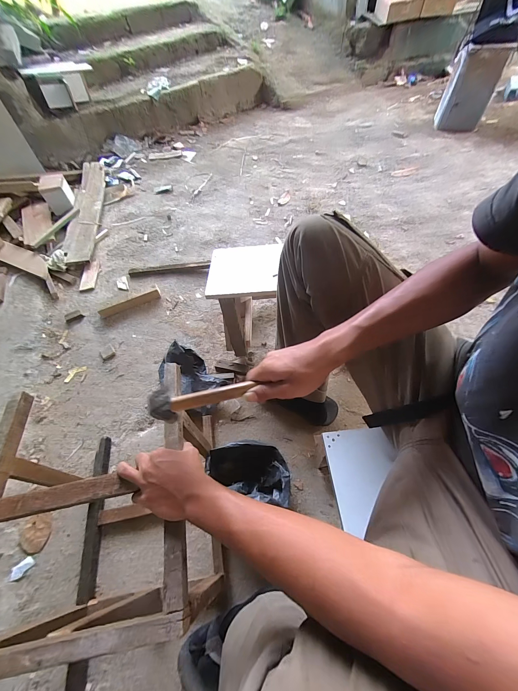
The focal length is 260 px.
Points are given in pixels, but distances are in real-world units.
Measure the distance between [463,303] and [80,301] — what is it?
1256 mm

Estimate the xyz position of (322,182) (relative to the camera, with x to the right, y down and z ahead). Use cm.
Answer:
(35.3, -91.4, 147.9)

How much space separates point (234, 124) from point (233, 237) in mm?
1278

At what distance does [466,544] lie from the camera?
10.76 inches

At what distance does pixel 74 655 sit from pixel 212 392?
32.2 centimetres

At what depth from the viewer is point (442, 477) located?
33.7cm

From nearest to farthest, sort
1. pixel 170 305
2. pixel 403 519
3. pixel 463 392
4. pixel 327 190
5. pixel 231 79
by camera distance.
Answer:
pixel 463 392, pixel 403 519, pixel 170 305, pixel 327 190, pixel 231 79

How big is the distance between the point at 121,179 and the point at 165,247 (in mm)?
753

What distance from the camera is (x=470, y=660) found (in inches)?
5.96

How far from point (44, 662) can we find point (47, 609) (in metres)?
0.415

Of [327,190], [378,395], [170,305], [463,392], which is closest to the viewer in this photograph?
[463,392]

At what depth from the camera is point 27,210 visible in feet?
4.379

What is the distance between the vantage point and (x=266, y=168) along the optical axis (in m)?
1.591

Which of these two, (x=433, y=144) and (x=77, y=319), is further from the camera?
(x=433, y=144)

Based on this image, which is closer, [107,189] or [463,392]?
[463,392]

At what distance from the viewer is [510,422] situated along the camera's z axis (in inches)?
10.02

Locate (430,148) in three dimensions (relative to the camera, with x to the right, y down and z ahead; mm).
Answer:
(1039, -1196, 1601)

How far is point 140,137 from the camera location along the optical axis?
1.809 m

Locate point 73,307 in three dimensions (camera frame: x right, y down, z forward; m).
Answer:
(-0.753, -0.154, 1.070)

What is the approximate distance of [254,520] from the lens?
285mm

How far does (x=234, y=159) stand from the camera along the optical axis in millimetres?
1691

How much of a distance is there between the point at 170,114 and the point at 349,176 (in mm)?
1363

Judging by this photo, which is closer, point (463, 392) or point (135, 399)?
point (463, 392)
